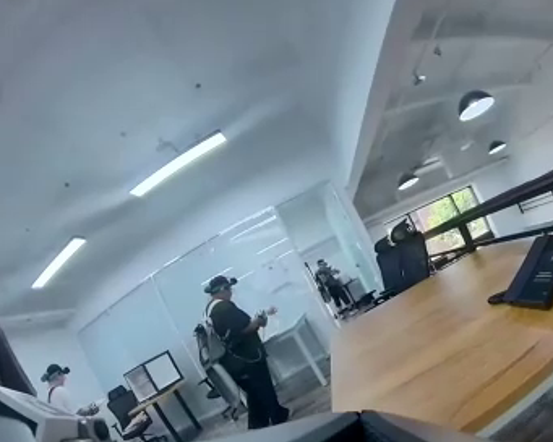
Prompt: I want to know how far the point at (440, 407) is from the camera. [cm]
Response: Around 21.8 centimeters

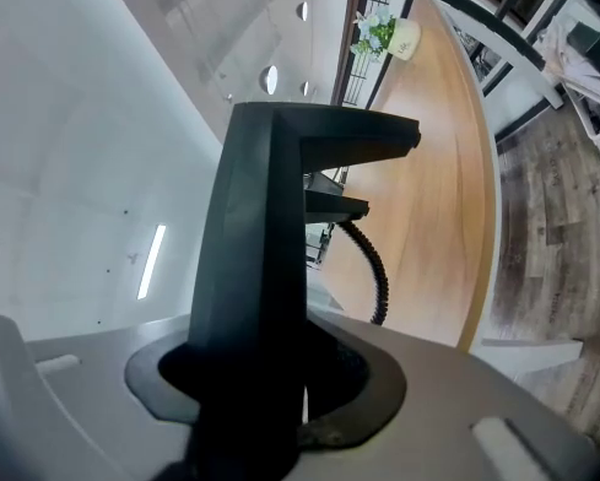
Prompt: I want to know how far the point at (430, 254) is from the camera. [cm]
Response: Around 26.7 centimeters

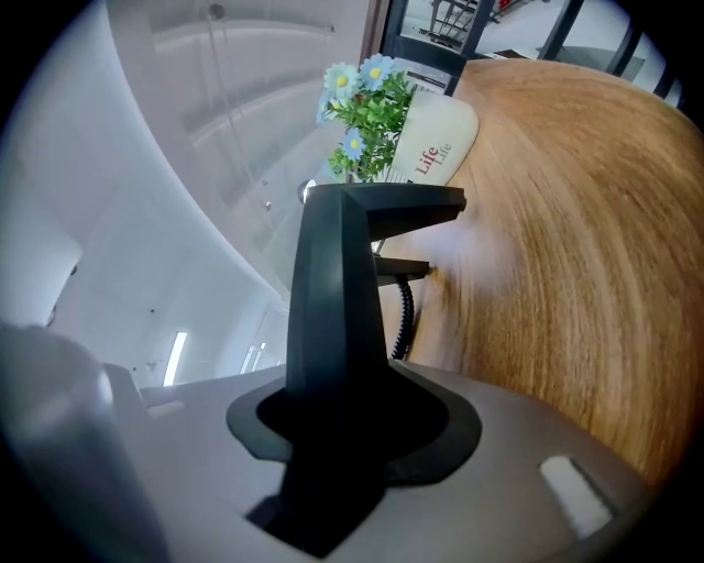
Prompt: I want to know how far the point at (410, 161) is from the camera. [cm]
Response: Around 17.4 centimeters

